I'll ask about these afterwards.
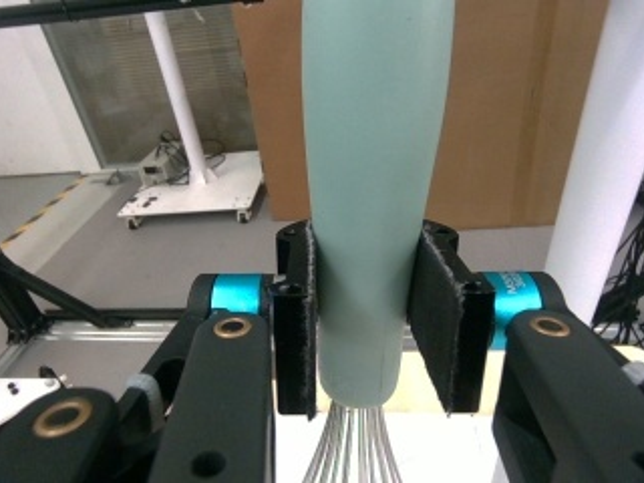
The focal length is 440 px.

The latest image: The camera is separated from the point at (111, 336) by 1.5 m.
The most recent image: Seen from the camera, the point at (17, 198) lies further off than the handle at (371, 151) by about 2.6 m.
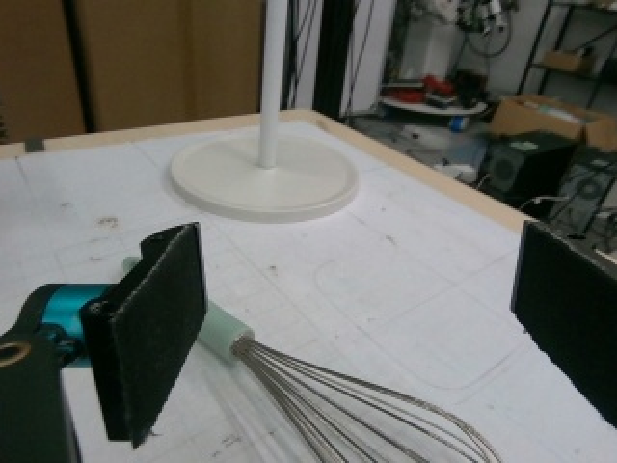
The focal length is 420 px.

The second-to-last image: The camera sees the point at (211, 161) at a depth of 2.6 m.
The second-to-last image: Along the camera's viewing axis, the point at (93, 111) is 2.7 m out.
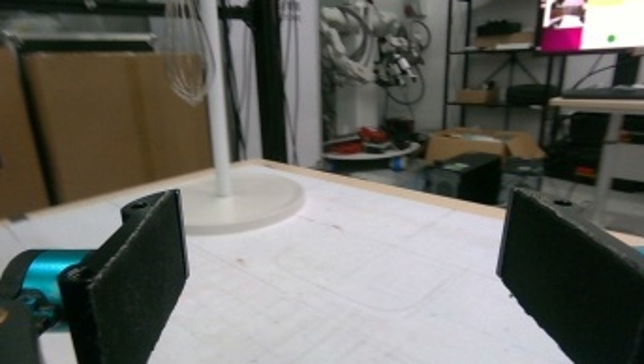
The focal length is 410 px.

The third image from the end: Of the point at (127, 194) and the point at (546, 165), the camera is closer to the point at (546, 165).
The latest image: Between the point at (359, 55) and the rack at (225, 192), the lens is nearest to the rack at (225, 192).
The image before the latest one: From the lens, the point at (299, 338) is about 0.3 m away.
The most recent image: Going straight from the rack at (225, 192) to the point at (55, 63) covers 1.6 m.
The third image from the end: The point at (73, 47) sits 2.5 m from the camera.
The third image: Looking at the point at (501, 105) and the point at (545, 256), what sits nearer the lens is the point at (545, 256).
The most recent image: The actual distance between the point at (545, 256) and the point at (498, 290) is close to 0.3 m.
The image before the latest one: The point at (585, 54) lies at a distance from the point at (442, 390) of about 3.4 m.
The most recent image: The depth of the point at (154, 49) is 2.3 m.
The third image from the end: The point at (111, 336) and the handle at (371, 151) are 1.7 m apart.
